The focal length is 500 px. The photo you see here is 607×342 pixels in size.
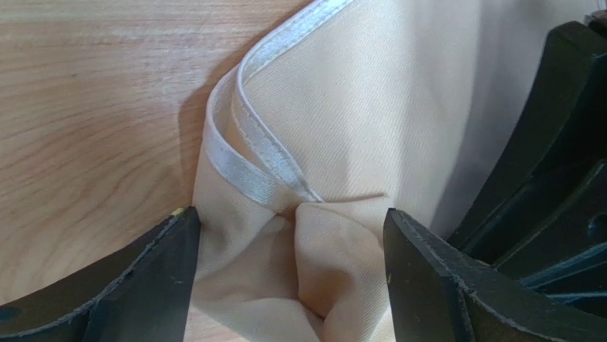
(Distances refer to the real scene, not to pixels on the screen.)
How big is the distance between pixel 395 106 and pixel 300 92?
0.133 feet

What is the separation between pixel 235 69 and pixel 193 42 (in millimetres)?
15

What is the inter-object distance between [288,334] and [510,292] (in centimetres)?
9.0

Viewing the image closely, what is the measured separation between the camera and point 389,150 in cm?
18.7

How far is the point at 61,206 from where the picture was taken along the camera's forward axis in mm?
133

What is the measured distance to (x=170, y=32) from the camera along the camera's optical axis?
0.136 m

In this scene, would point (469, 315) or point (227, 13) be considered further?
point (227, 13)

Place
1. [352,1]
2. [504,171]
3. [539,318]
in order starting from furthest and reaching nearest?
[504,171], [352,1], [539,318]

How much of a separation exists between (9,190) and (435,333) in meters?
0.107

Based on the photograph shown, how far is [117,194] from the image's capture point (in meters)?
0.140

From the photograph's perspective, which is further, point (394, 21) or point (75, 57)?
point (394, 21)

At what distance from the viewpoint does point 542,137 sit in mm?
173

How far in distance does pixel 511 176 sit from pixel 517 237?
0.025 m

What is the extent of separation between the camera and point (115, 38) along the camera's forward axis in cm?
12.9

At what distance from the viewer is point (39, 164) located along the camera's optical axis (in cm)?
12.7

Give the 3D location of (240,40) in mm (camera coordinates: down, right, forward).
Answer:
(-39, -19, 148)

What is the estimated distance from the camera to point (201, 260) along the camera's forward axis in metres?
0.157

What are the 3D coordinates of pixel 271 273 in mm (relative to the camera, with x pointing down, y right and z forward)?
(34, -11, 167)

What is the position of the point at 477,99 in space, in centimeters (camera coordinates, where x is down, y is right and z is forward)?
(-3.0, 7.1, 20.7)

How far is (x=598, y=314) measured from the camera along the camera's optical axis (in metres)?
0.179

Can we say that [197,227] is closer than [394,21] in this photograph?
Yes

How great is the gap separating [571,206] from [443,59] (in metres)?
0.071

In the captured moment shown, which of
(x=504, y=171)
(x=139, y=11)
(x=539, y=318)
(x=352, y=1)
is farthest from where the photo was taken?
(x=504, y=171)
